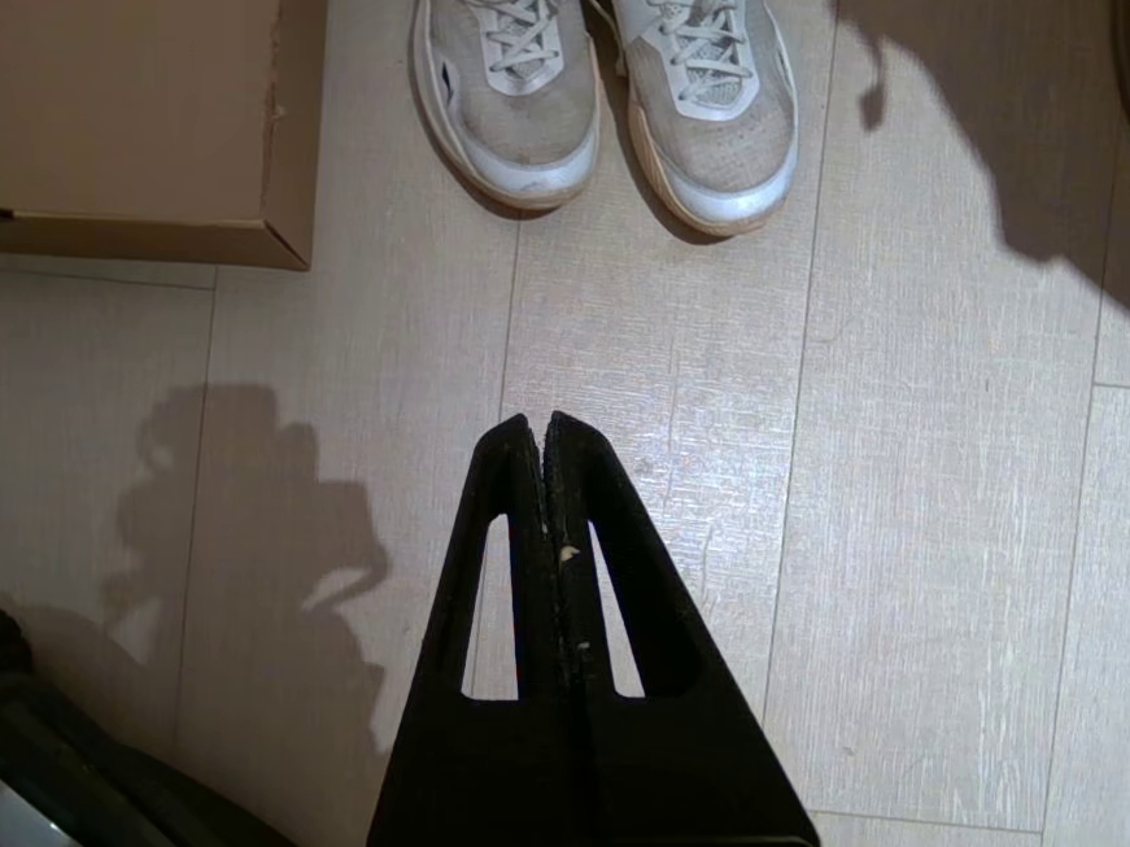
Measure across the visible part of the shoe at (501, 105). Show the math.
True span ~ 11.7 cm
Edge pixels: (422, 105), (600, 105)
Apparent span = 600 - 422 = 178 px
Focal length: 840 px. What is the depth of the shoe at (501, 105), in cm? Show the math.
Distance from the camera = focal length * true span / apparent span = 840 * 11.7 / 178 = 55.2 cm
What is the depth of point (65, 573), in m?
0.59
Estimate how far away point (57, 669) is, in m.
0.59
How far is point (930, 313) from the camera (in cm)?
57.6
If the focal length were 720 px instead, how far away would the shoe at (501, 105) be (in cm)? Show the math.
Distance from the camera = focal length * true span / apparent span = 720 * 11.7 / 178 = 47.3 cm
